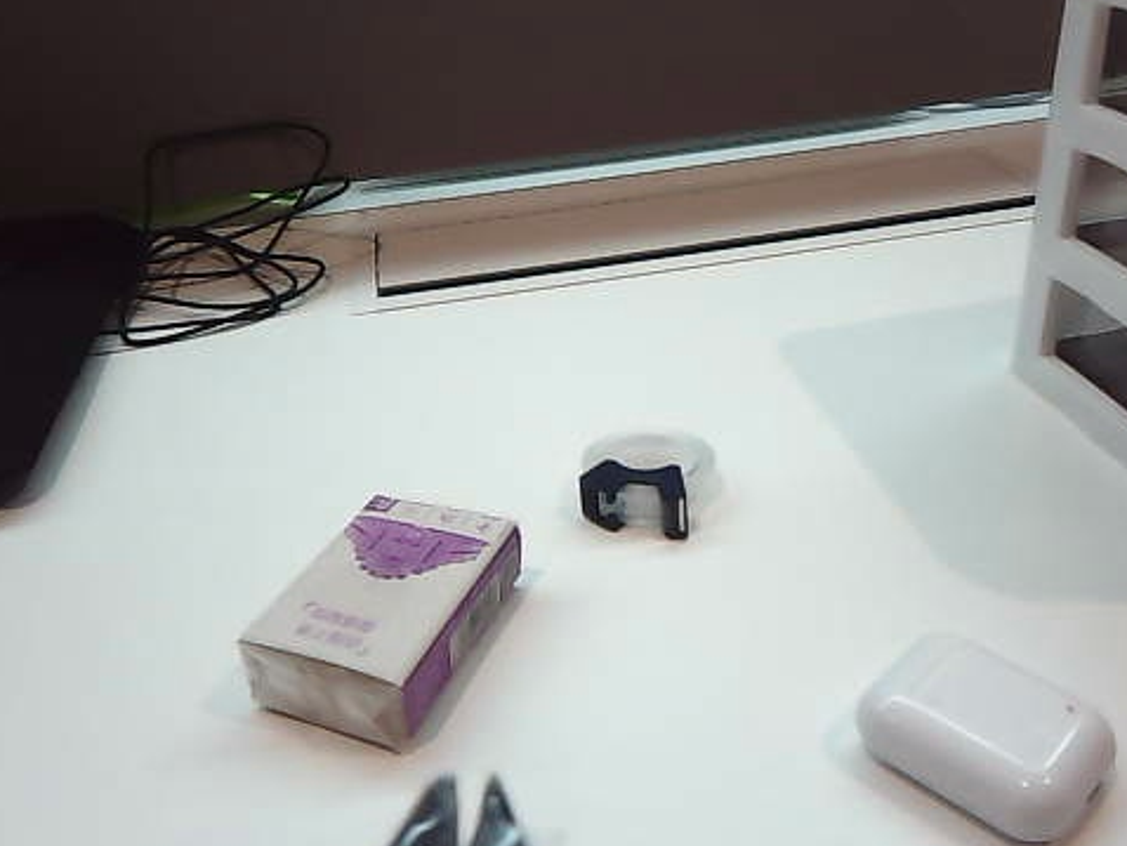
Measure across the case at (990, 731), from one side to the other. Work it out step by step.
True span ≈ 3.9 cm
Edge pixels: (947, 803), (1027, 672)
Span in pixels = √((1027 - 947)² + (803 - 672)²) = 153 px
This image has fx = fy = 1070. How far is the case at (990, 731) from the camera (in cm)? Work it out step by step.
Distance from the camera = focal length × true span / span in pixels = 1070 × 3.9 / 153 = 27.3 cm
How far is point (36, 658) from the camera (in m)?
0.340
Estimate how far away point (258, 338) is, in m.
0.528
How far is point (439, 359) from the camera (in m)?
0.493
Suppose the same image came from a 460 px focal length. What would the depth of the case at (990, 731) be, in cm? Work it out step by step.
Distance from the camera = focal length × true span / span in pixels = 460 × 3.9 / 153 = 11.7 cm
